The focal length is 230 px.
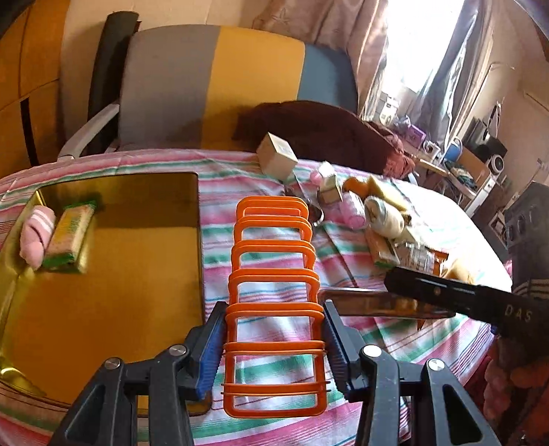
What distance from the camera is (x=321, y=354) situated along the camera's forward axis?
3.53 inches

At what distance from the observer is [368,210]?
1.118 feet

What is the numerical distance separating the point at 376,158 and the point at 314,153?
0.215 m

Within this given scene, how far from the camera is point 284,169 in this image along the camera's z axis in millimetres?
415

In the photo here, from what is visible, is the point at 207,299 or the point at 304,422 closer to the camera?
the point at 304,422

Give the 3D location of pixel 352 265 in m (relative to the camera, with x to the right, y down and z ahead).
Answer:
(0.109, 0.057, 0.298)

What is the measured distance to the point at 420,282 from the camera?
0.131 meters

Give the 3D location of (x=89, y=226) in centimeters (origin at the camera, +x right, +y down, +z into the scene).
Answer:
(-25.2, -0.3, 23.7)

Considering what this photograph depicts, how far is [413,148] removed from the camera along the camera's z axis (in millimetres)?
1212

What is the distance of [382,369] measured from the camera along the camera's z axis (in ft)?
0.189

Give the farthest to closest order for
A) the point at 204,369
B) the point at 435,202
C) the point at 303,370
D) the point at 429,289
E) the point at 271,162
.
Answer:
the point at 435,202, the point at 271,162, the point at 303,370, the point at 429,289, the point at 204,369

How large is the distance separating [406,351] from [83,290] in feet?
1.267

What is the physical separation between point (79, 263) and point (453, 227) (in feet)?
2.876

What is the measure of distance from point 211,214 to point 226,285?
11.4cm

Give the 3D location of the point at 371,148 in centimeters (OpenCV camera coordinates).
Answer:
(31.8, -25.0, 67.4)

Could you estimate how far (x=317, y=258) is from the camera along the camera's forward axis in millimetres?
306

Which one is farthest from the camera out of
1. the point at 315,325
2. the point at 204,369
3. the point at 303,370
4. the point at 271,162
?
the point at 271,162

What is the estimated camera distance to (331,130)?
2.391 feet

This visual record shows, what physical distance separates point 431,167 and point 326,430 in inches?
54.26

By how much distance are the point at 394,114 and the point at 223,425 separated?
1.685 m

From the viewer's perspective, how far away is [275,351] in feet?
0.292

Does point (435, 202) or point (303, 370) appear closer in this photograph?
point (303, 370)
